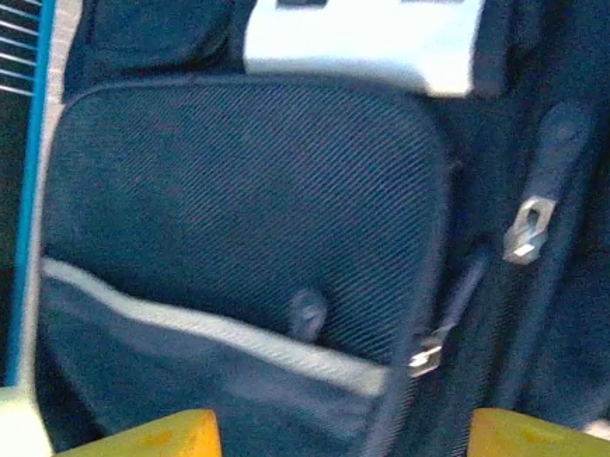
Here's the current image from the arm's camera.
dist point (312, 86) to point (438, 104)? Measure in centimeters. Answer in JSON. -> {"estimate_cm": 4.7}
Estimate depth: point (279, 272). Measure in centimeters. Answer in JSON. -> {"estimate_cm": 20.5}
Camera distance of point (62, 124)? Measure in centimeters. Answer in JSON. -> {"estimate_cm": 31.2}
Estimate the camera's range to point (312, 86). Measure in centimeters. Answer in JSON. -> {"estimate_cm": 20.3}
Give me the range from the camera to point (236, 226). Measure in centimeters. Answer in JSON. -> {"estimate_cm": 22.2}
